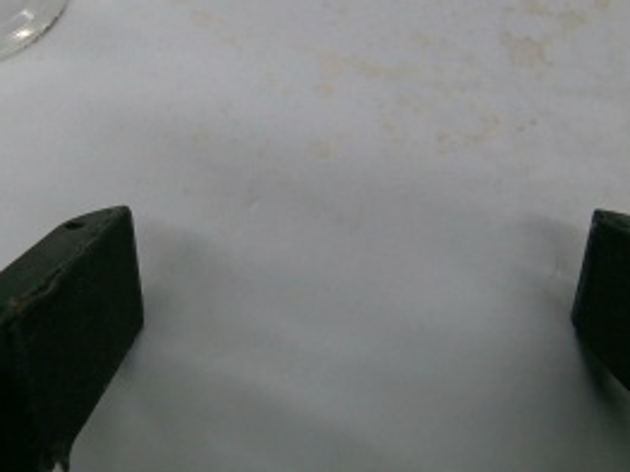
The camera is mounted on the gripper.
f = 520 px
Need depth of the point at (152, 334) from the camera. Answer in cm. 9.8 centimeters.
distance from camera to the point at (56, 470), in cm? 8.8 centimeters.
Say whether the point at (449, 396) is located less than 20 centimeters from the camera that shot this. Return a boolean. True
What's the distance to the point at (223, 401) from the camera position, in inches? 3.7 inches.
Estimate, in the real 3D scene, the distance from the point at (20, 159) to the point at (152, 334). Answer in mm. 52 millimeters.
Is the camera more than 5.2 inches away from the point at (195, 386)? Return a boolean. False
